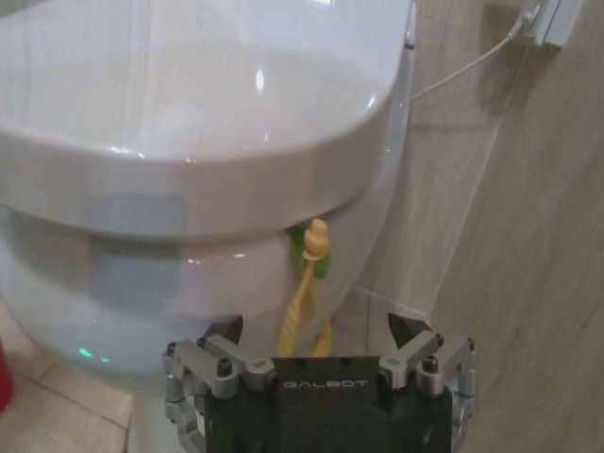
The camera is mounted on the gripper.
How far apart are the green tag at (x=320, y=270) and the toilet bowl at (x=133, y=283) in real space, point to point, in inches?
4.8
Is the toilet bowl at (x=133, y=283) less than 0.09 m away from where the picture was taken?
No.
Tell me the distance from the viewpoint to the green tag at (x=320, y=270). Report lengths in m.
0.222
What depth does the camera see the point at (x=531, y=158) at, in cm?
56.1
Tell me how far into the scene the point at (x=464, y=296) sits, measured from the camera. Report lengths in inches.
27.3
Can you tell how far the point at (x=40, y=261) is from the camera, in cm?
18.6
